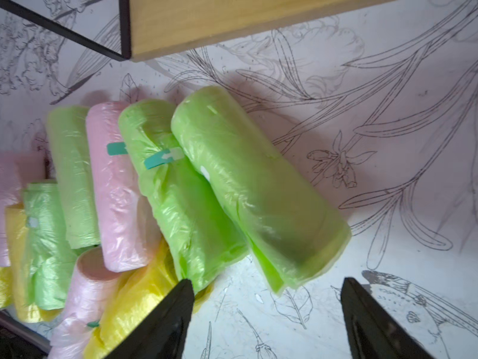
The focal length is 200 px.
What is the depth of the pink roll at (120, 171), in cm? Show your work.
Real size ≈ 13.8 cm
Edge pixels: (110, 102), (135, 268)
Size in the image = sqrt((135 - 110)^2 + (268 - 102)^2) = 168 px
Depth = focal length * real size / size in the image = 200 * 13.8 / 168 = 16.4 cm
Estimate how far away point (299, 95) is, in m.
0.158
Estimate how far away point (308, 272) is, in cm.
11.1
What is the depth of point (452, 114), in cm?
12.6
